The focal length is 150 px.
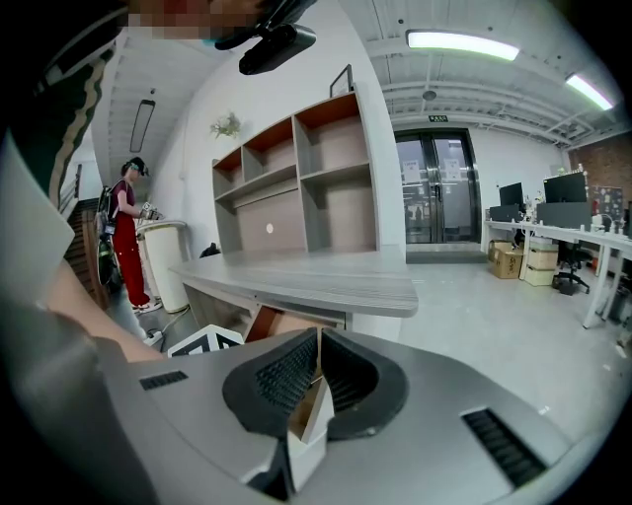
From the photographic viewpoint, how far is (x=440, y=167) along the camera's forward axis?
229.4 cm

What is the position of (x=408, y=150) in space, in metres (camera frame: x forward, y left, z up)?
(2.466, -1.828, 2.141)

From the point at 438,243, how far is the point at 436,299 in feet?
5.581

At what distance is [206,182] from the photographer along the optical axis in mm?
1008

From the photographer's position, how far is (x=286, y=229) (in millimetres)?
752

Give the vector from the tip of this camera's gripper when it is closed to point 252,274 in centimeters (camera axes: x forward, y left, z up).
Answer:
(21.4, 14.7, 0.4)

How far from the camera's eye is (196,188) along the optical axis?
1115mm

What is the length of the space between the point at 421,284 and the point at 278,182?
2220 mm

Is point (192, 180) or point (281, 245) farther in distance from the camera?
point (192, 180)

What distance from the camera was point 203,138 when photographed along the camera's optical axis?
951 mm

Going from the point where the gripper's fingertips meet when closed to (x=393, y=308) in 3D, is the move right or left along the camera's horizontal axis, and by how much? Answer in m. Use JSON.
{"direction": "right", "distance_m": 0.084}

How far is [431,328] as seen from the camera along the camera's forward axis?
46.55 inches

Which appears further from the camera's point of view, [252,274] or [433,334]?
[433,334]

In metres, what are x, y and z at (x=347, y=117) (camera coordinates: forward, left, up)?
(0.499, -0.114, 0.577)

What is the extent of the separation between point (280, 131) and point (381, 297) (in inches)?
30.36

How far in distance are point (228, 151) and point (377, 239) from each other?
113.5 centimetres

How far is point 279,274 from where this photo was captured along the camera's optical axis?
30.1cm

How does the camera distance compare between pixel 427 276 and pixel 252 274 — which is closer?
pixel 252 274

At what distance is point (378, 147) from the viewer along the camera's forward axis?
19.25 inches

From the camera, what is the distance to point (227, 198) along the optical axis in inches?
31.49

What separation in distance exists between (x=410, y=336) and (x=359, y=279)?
1457 millimetres

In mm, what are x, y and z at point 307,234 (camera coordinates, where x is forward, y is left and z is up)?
(573, 49, 74)

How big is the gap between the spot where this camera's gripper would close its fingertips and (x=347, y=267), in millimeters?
208

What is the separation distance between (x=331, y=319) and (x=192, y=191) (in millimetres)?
1761

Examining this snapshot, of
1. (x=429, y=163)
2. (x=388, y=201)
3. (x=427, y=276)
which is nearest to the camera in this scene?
(x=388, y=201)

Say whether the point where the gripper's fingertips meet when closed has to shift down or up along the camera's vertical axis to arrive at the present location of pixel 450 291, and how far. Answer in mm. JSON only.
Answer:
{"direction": "down", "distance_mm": 456}

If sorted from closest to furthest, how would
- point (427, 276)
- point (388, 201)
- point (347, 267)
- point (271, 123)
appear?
point (347, 267) < point (388, 201) < point (271, 123) < point (427, 276)
